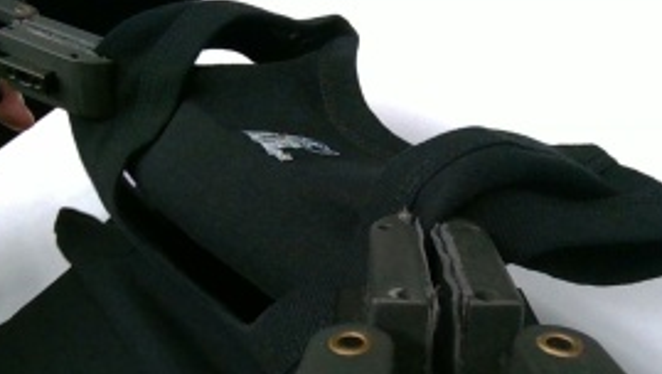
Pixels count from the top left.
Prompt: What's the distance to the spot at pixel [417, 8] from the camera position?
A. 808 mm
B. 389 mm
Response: B.

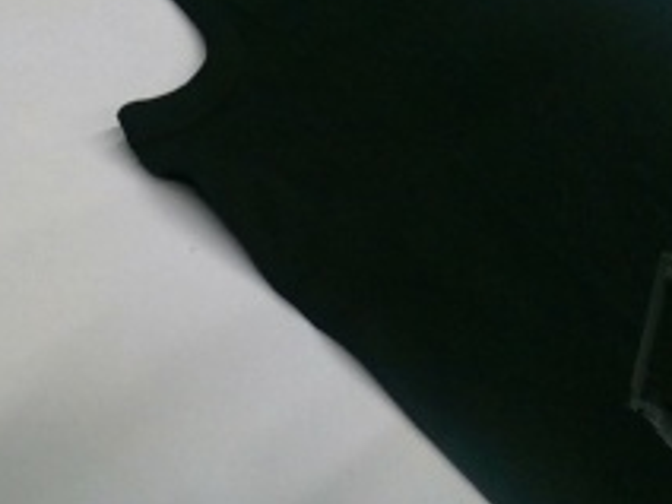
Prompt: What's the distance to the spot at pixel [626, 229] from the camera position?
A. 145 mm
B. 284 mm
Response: B.

